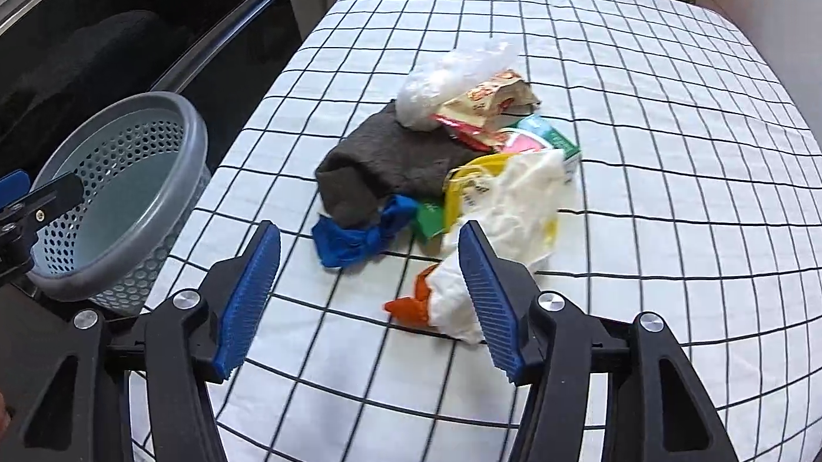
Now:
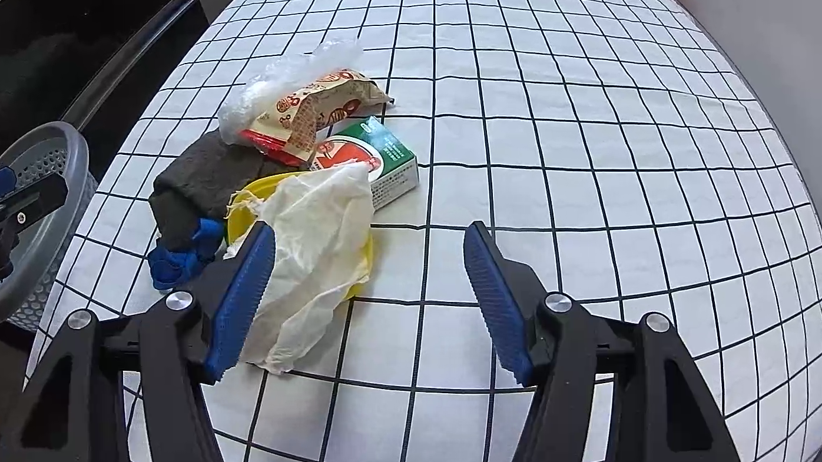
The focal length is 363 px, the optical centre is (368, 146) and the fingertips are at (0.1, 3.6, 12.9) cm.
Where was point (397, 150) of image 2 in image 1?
[564, 145]
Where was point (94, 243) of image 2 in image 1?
[227, 218]
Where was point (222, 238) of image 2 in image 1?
[416, 214]
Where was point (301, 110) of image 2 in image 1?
[492, 100]
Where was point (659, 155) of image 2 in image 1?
[741, 168]
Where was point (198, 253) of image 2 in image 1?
[385, 229]
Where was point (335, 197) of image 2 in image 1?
[546, 177]
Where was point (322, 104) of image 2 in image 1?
[502, 98]
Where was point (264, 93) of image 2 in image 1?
[448, 82]
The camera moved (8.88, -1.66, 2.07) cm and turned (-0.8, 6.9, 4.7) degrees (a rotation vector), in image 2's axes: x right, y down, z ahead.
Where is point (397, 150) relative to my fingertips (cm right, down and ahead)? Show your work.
Same point in image 1: (564, 145)
Lens distortion: too large to triangulate
Depth: about 21.5 cm
Right of the camera = (x - centre x) * depth / focal length = (397 - 368) * 21.5 / 363 = 1.7 cm
Down from the camera = (y - centre y) * depth / focal length = (150 - 146) * 21.5 / 363 = 0.2 cm
From the fingertips = (right, down, depth) - fingertips = (1.7, 0.2, 21.5) - (0.1, 3.6, 12.9) = (1.6, -3.4, 8.6) cm
Would closing now pinch that exact spot? no
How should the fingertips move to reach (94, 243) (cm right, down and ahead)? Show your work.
Same point in image 1: (227, 218)
Lens distortion: too large to triangulate
Depth: about 22.5 cm
Right of the camera: about -22.3 cm
Down from the camera: about 7.9 cm
From the fingertips = (right, down, depth) - fingertips = (-22.3, 7.9, 22.5) - (0.1, 3.6, 12.9) = (-22.4, 4.3, 9.6) cm
Would closing now pinch that exact spot? no
